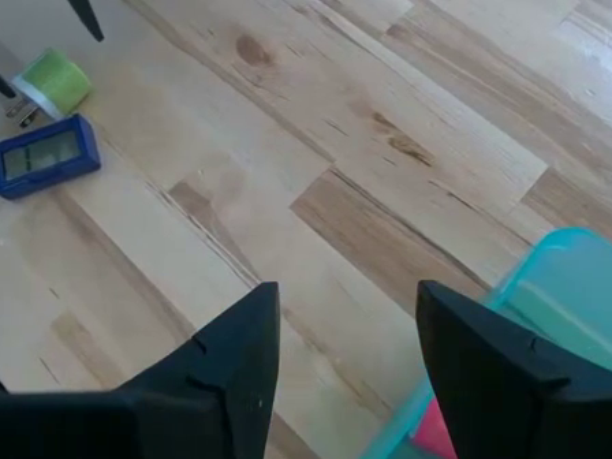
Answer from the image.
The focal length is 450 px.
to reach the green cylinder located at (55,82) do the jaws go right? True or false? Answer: False
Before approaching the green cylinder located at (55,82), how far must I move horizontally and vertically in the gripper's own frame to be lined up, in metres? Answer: Left 0.178m / up 0.040m
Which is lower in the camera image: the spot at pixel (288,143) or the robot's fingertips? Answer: The robot's fingertips
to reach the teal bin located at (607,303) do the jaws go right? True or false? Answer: True
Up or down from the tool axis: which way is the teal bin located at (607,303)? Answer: Down
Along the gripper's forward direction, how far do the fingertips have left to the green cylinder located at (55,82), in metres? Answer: Around 0.199m
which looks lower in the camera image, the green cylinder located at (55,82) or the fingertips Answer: The fingertips
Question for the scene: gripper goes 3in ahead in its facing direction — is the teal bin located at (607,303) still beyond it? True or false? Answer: True
